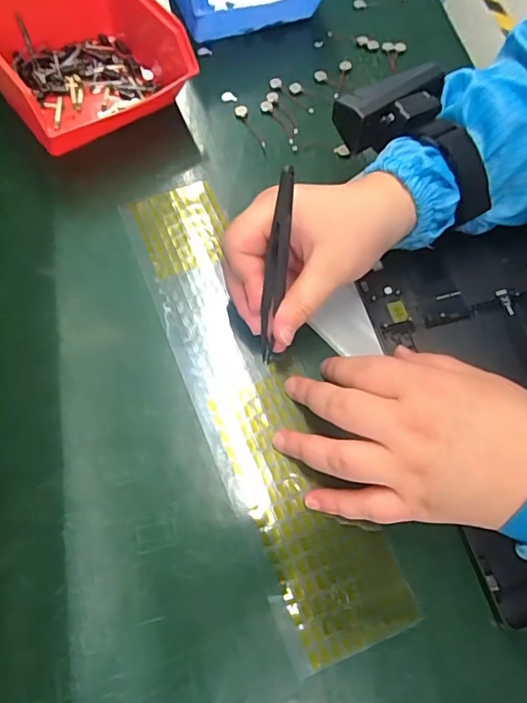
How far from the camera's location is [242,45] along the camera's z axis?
443 mm

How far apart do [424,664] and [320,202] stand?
0.243 metres

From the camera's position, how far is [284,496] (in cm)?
28.2

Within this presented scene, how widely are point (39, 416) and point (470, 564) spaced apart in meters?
0.252

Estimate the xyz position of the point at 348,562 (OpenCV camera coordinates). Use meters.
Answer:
(0.045, 0.112, 0.270)

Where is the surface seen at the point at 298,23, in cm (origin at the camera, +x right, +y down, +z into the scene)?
(3.1, -28.8, 44.8)

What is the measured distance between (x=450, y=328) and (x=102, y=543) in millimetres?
242

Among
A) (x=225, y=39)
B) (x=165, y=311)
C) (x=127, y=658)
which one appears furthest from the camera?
(x=225, y=39)

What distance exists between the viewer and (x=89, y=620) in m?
0.254

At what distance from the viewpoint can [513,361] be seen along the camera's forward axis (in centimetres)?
31.7

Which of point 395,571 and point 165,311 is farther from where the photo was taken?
point 165,311

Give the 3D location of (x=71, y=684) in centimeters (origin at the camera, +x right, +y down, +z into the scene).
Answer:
(-9.2, 15.9, 24.3)

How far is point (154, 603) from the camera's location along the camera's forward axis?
0.259m

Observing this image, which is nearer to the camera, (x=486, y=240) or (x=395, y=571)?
(x=395, y=571)

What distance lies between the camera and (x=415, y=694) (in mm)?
248

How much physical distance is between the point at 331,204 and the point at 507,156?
11.6cm

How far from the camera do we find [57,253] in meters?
0.346

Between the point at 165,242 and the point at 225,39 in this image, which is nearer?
the point at 165,242

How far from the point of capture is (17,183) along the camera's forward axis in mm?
368

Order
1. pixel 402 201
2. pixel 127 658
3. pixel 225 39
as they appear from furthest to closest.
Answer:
pixel 225 39, pixel 402 201, pixel 127 658

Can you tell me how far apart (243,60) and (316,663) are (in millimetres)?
443

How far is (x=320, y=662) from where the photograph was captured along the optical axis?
251mm

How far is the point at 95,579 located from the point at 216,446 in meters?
0.092
